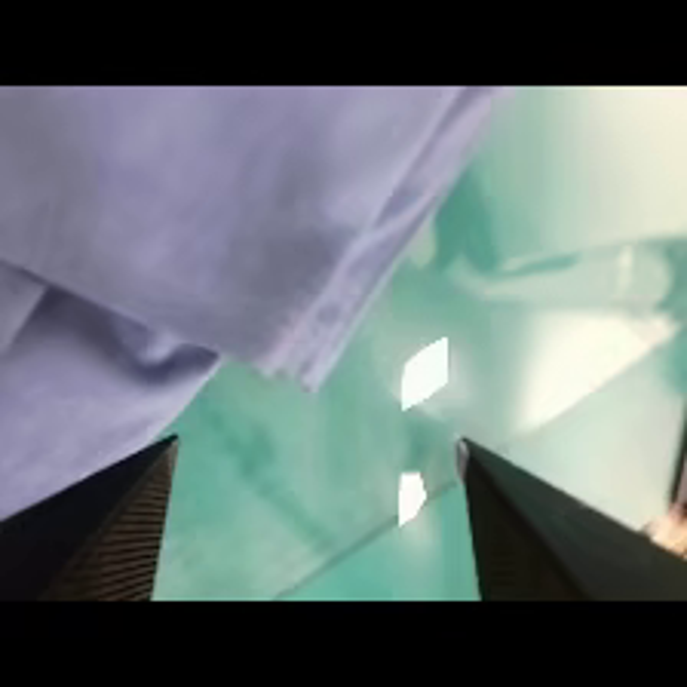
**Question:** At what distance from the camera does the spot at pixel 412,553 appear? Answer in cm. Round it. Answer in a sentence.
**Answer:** In this image, the depth of the spot at pixel 412,553 is roughly 39 centimetres.

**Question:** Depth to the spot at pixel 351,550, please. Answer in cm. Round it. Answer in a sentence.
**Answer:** Looking through the camera, the spot at pixel 351,550 is about 36 centimetres away.

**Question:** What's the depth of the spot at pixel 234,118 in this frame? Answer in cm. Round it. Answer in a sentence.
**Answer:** From where the picture was taken, the spot at pixel 234,118 is about 24 centimetres away.

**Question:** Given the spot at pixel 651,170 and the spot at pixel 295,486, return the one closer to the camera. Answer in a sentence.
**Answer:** Between the spot at pixel 651,170 and the spot at pixel 295,486, the one closer to the camera is the spot at pixel 295,486.

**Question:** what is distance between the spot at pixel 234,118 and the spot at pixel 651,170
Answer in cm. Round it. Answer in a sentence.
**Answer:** The actual distance between the spot at pixel 234,118 and the spot at pixel 651,170 is close to 27 centimetres.

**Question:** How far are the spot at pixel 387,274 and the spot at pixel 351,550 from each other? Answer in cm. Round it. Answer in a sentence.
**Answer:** The Euclidean distance from the spot at pixel 387,274 to the spot at pixel 351,550 measures 14 centimetres.

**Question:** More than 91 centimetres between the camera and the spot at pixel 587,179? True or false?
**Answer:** False.

